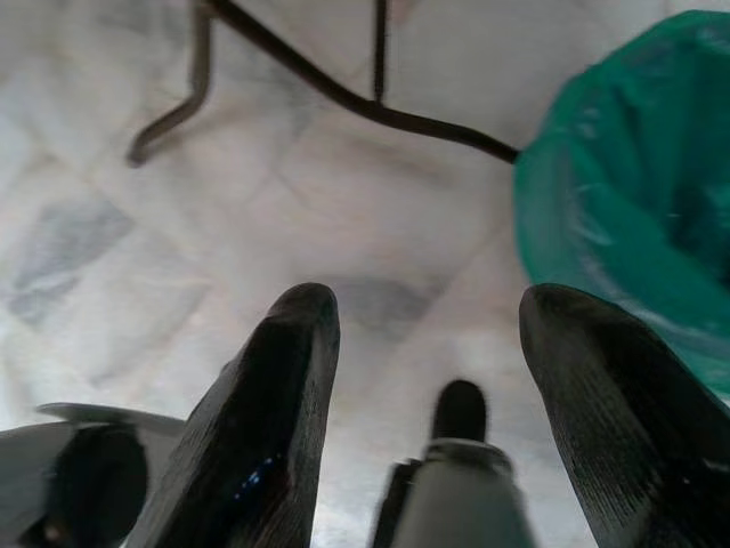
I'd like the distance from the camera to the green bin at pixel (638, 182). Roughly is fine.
Somewhere near 0.39 m.

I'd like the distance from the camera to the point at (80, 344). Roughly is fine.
Somewhere near 0.73 m.

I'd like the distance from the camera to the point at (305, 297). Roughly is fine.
Somewhere near 0.09 m.

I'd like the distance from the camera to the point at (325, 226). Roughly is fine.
Somewhere near 0.68 m.

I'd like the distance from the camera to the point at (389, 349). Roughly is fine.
Somewhere near 0.64 m.

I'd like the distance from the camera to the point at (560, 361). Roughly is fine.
Somewhere near 0.08 m.

